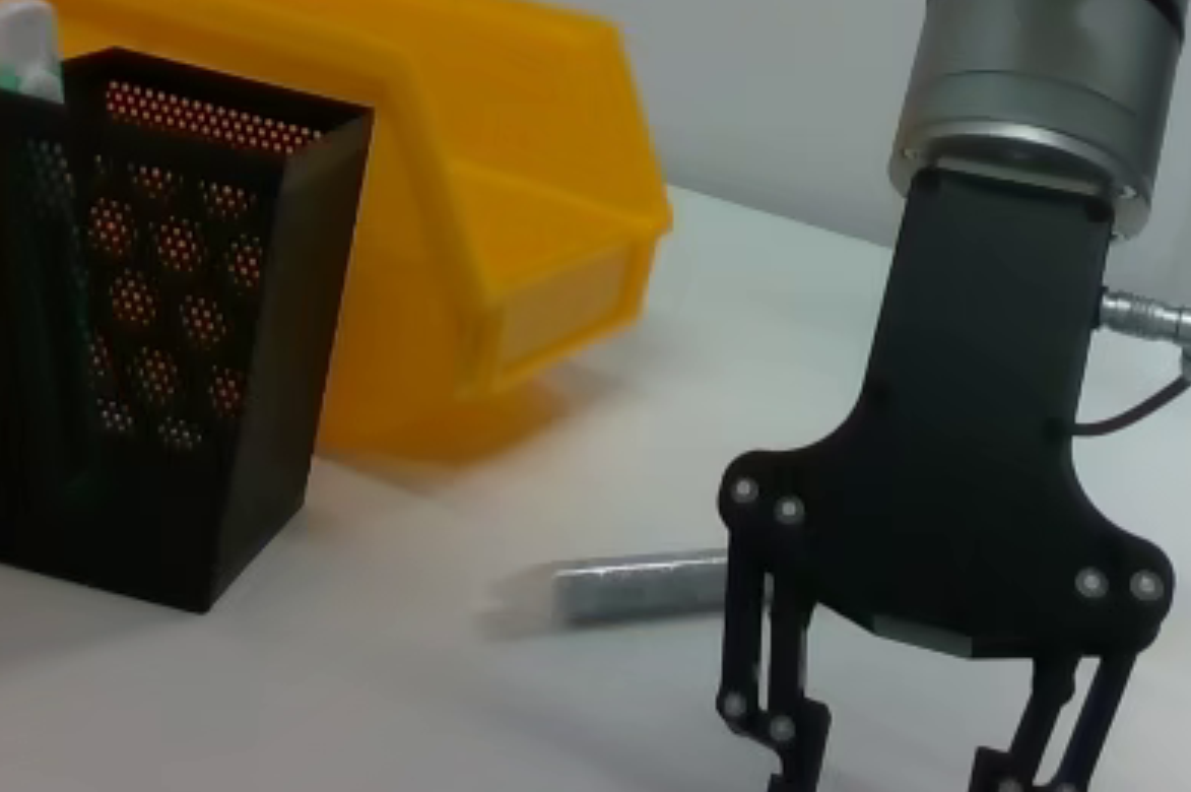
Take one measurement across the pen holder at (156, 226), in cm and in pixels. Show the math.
Physical size: about 13.2 cm
Edge pixels: (89, 582), (183, 64)
Apparent size = sqrt((183 - 89)^2 + (582 - 64)^2) = 526 px
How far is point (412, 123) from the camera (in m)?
0.501
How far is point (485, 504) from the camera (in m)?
0.526
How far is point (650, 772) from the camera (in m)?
0.405
